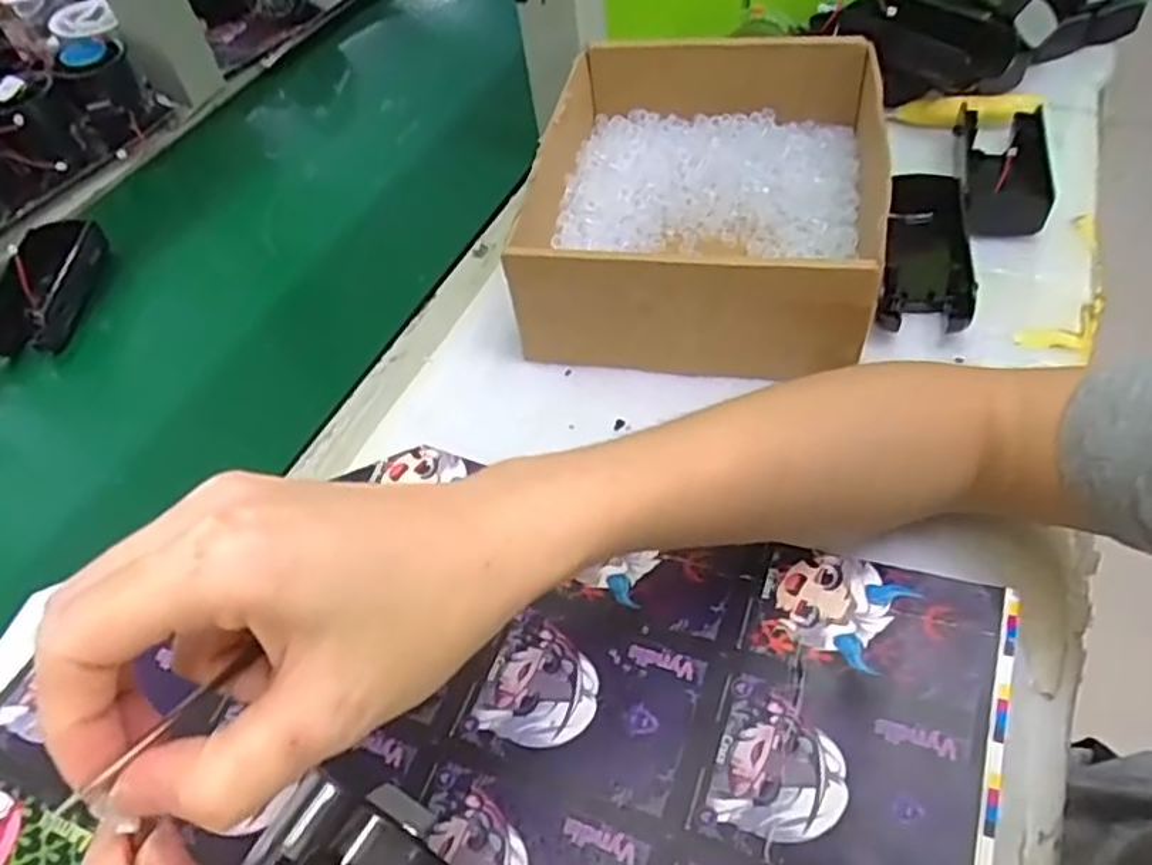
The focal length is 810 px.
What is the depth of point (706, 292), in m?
0.406
